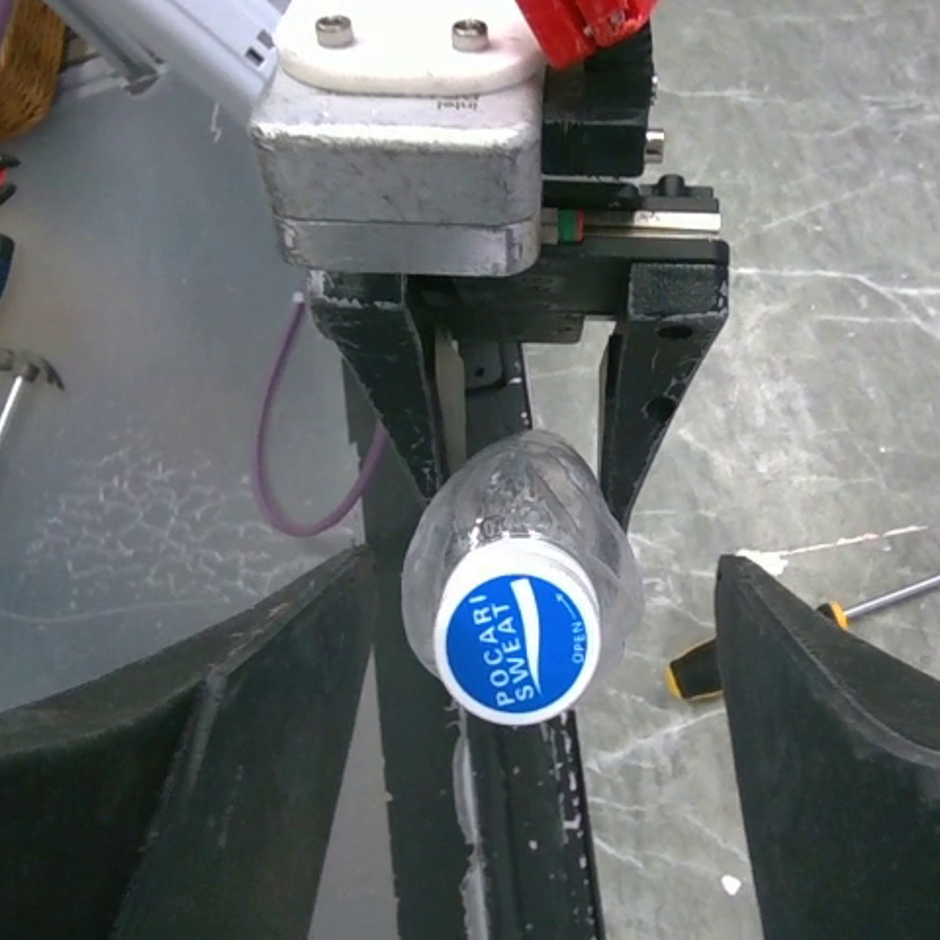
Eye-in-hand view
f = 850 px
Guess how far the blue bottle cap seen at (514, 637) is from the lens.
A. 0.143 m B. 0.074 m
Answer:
A. 0.143 m
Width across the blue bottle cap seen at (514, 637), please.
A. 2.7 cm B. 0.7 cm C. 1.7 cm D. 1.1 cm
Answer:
A. 2.7 cm
